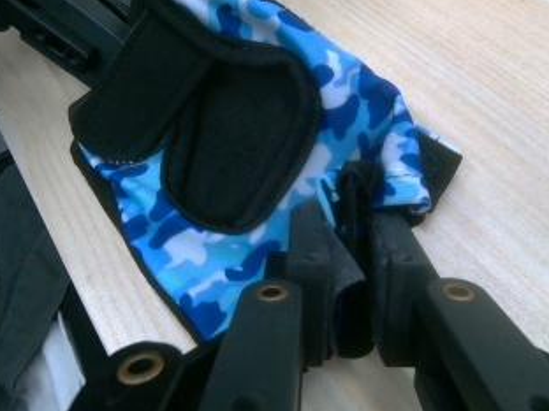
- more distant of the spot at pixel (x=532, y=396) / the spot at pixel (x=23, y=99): spot at pixel (x=23, y=99)
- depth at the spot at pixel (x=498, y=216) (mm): 106
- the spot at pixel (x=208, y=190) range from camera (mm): 120
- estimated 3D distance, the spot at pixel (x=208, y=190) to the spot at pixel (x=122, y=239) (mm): 39
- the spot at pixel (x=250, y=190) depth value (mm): 114
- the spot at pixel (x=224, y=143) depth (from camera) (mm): 118
